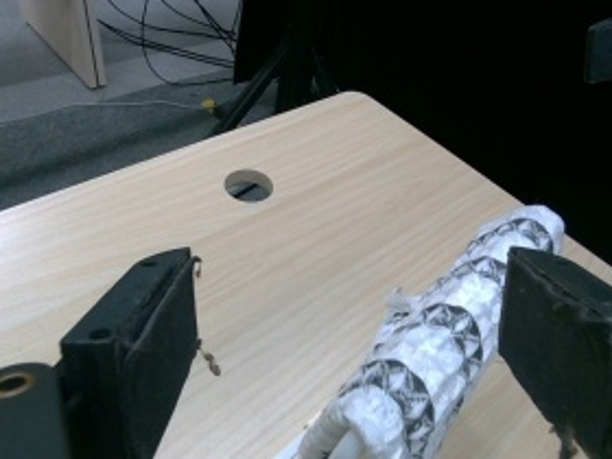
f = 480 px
What's the camera's distance to pixel (51, 156)? Roughly is fine. 134 centimetres
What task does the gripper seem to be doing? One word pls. Grasping
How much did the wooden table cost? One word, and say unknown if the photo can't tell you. Unknown
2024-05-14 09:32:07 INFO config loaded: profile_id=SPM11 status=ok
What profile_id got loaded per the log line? The profile_id loaded was SPM11.
Guess how far pixel (241, 71) is from the lens. Roughly is fine. 150 centimetres
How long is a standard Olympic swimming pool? A standard Olympic pool is 50 metres long.
Which is nearer to us in this shot, pixel (464, 101) or the spot at (444, 331)? The spot at (444, 331)
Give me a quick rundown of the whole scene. A gripper with two dark jaws is over a light wood-grain table, with a long white item with a black geometric pattern between or near the jaws. The tabletop has a round hole in it. Behind it there's grey flooring, loose black cables and a dark area on the right.
